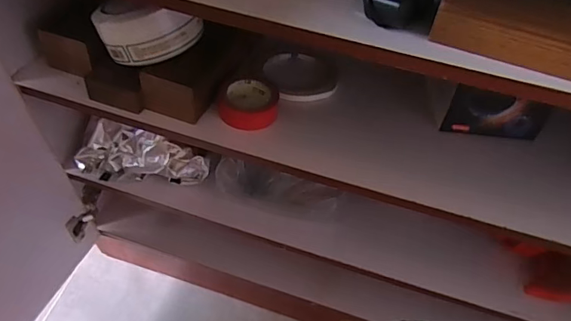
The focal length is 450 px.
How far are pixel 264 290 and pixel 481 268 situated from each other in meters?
0.345

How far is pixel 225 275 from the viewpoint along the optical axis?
784 mm

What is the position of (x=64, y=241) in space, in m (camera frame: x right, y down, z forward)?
(-0.322, 0.118, 0.661)

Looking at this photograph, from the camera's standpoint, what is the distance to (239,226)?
0.657m

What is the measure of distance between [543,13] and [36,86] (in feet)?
1.631

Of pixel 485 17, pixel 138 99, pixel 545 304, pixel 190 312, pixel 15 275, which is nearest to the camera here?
pixel 485 17

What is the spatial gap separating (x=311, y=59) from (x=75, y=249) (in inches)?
17.99

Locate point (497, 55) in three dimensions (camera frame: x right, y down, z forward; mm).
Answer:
(142, -71, 304)

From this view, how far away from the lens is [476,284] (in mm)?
581

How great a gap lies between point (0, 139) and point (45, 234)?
17.1 centimetres

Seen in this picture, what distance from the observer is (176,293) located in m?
0.788

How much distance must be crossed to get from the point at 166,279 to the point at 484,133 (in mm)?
580

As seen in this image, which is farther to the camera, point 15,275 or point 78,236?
point 78,236

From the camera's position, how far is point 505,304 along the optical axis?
0.564 meters

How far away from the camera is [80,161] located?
61.5cm

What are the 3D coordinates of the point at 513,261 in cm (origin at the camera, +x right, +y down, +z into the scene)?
(28.2, 12.5, 56.1)

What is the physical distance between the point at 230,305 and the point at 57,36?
1.641 ft

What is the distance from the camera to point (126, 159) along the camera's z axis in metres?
0.611

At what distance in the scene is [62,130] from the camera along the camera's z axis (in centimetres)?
60.1

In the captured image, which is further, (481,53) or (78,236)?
(78,236)

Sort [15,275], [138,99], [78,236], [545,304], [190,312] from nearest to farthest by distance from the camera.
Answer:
[138,99], [545,304], [15,275], [78,236], [190,312]

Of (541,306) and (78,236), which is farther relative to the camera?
(78,236)

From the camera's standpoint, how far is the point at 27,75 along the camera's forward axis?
20.01 inches
